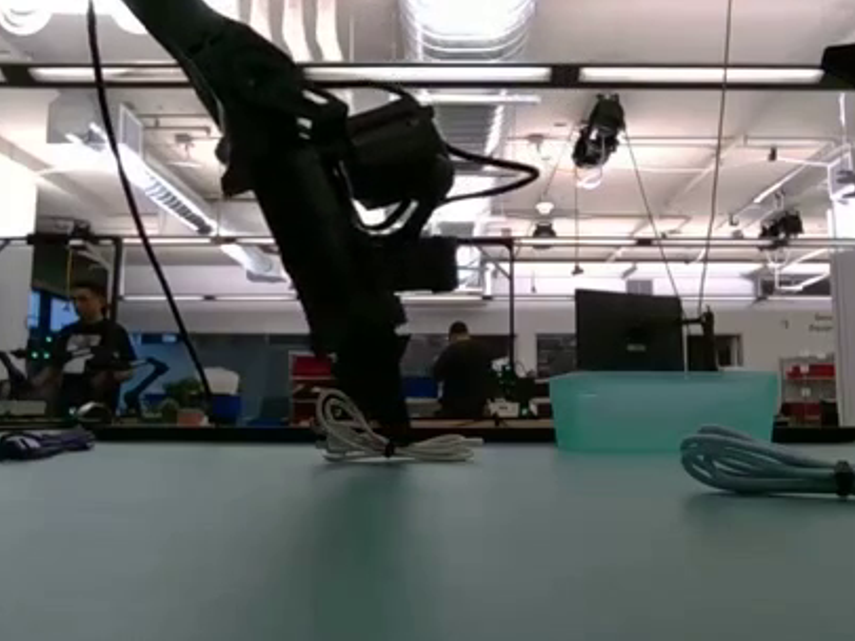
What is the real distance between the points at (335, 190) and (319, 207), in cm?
2.0
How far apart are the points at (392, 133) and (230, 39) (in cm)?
11.8
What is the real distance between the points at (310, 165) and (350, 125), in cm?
4.2
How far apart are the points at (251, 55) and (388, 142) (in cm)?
10.1
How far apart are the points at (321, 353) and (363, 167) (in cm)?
14.4
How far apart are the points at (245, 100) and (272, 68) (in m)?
0.03
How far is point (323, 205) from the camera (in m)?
0.45
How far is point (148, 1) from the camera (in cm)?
44.2
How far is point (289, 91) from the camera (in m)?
0.44
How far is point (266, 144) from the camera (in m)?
0.48
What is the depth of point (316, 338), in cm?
38.7
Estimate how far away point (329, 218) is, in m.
0.45
